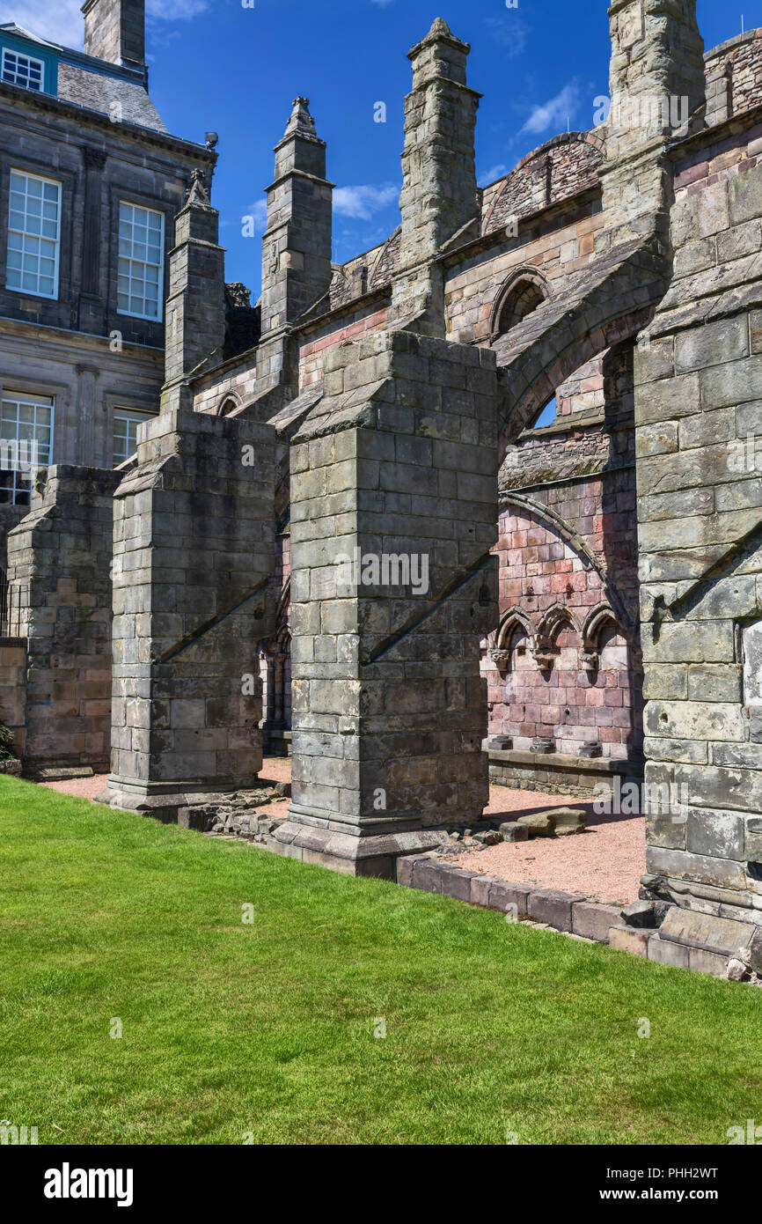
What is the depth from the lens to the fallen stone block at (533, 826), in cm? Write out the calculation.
Edge pixels: (518, 823), (553, 823)
Actual size parallel to the image plane ≈ 31.6 cm
Apparent size = 553 − 518 = 35 px
Focal length ≈ 970 px
Distance from the camera = focal length × actual size ÷ apparent size = 970 × 31.6 ÷ 35 = 875.8 cm
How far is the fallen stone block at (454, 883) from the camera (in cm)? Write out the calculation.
Edge pixels: (456, 866), (456, 899)
Actual size parallel to the image plane ≈ 23.8 cm
Apparent size = 899 − 866 = 33 px
Distance from the camera = focal length × actual size ÷ apparent size = 970 × 23.8 ÷ 33 = 699.6 cm
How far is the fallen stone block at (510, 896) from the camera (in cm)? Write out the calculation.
Edge pixels: (488, 893), (527, 901)
Actual size parallel to the image plane ≈ 26.1 cm
Apparent size = √((527 − 488)² + (901 − 893)²) = 40 px
Distance from the camera = focal length × actual size ÷ apparent size = 970 × 26.1 ÷ 40 = 632.9 cm
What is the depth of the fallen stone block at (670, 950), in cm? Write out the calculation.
Edge pixels: (647, 944), (689, 963)
Actual size parallel to the image plane ≈ 25.5 cm
Apparent size = √((689 − 647)² + (963 − 944)²) = 46 px
Distance from the camera = focal length × actual size ÷ apparent size = 970 × 25.5 ÷ 46 = 537.7 cm
